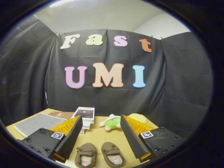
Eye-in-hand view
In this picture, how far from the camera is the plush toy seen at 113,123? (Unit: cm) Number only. 47.4
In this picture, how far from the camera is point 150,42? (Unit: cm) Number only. 97.2
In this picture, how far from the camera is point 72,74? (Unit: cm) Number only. 86.8
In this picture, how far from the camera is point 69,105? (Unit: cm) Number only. 85.0
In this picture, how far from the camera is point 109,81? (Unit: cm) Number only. 90.5
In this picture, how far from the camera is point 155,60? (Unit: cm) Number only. 96.3
